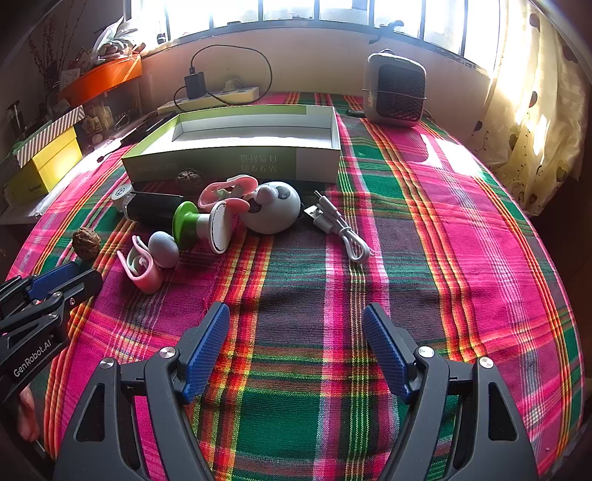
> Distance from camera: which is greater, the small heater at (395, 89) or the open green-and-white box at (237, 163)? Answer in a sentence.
In this photo, of the small heater at (395, 89) and the open green-and-white box at (237, 163), the more distant one is the small heater.
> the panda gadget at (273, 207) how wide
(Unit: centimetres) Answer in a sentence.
Edge to edge, the panda gadget at (273, 207) spans 3.4 cm.
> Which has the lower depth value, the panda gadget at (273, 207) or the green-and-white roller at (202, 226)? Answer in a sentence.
Looking at the panda gadget at (273, 207) and the green-and-white roller at (202, 226), what sits nearer the lens is the green-and-white roller.
